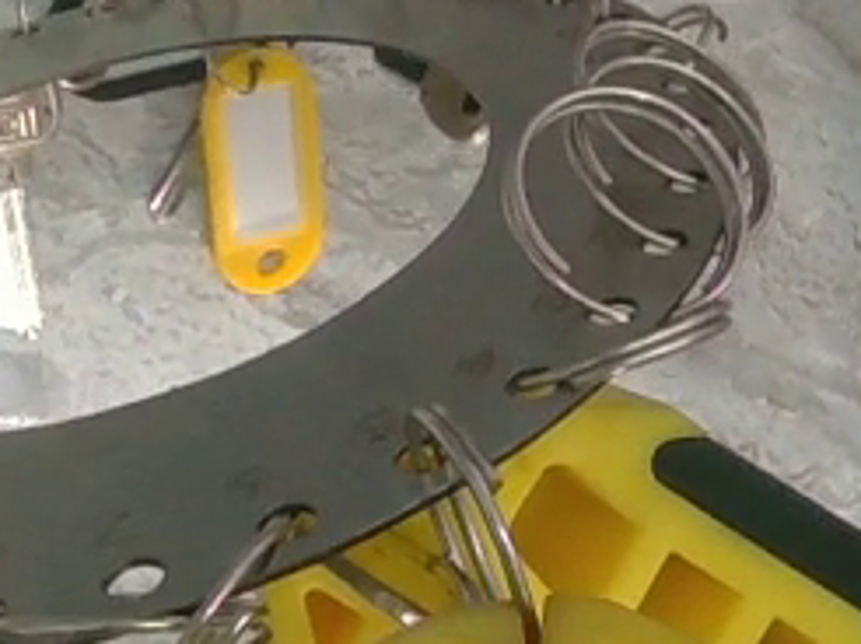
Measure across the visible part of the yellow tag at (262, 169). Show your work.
Physical span ≈ 2.2 cm
Edges: (203, 175), (322, 164)
Span in pixels = √((322 − 203)² + (175 − 164)²) = 120 px
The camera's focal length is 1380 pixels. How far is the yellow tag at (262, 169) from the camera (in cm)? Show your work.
Distance = focal length × physical span ÷ span in pixels = 1380 × 2.2 ÷ 120 = 25.3 cm
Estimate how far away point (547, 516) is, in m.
0.134
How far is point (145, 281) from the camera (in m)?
0.252
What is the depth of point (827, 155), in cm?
34.5
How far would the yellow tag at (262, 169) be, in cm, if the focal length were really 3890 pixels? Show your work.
Distance = focal length × physical span ÷ span in pixels = 3890 × 2.2 ÷ 120 = 71.3 cm
